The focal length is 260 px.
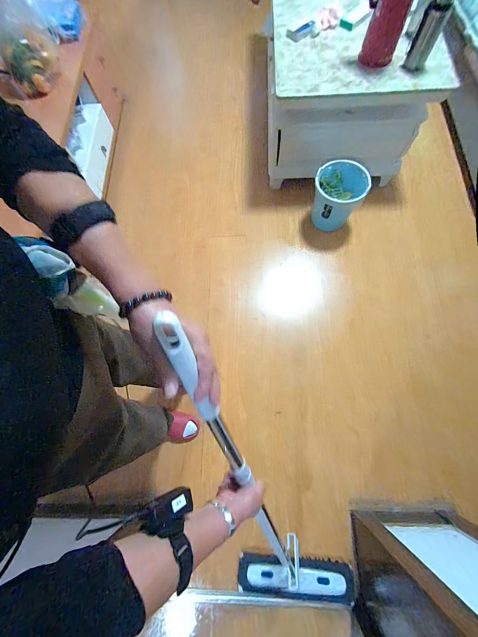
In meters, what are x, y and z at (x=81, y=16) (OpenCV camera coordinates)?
(-0.733, -1.399, 1.209)

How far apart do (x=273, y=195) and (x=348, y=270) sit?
22.53 inches

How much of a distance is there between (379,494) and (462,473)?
0.297m

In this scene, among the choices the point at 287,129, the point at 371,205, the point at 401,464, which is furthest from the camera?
the point at 371,205

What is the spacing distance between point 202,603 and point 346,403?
907mm

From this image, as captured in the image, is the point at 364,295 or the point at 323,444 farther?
the point at 364,295

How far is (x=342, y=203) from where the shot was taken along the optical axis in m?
1.167

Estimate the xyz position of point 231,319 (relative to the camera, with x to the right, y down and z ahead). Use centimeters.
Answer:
(-3.7, 0.3, 123.1)

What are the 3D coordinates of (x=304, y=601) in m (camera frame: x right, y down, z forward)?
(0.229, 0.988, 0.871)

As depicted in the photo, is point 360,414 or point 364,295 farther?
point 364,295

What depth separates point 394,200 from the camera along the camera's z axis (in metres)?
1.446

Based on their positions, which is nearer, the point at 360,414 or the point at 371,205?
the point at 360,414

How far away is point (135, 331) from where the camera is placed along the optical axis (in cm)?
27.5

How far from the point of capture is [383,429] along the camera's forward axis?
105.0 centimetres

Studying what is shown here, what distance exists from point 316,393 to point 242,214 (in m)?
1.008

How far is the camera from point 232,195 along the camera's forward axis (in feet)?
4.890

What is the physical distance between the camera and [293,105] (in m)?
1.083

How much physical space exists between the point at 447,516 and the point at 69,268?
4.313 feet

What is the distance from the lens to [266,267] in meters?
1.338

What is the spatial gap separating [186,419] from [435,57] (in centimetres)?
171.7

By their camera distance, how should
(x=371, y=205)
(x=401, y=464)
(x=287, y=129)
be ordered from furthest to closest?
(x=371, y=205)
(x=287, y=129)
(x=401, y=464)

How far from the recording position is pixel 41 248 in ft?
0.845

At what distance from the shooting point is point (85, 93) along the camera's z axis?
1.309 metres
